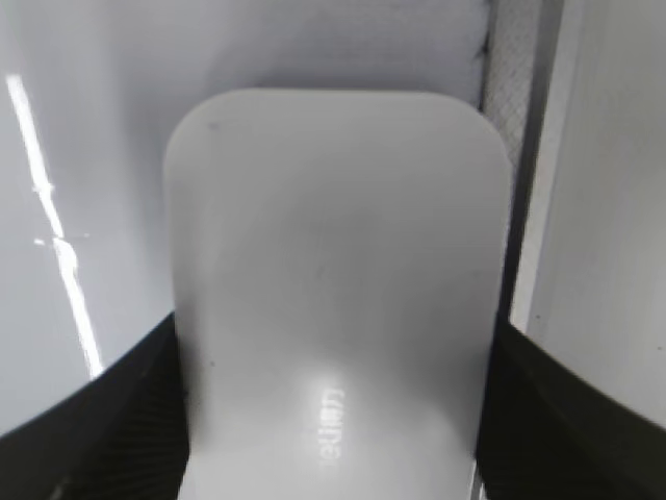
estimated depth of the spot at pixel (443, 296)	0.09 m.
the spot at pixel (187, 42) depth from viewpoint	0.11 m.
measured depth of the spot at pixel (88, 184)	0.12 m.
the spot at pixel (109, 38) z distance from camera	0.11 m.
camera depth of the spot at pixel (253, 29)	0.10 m.
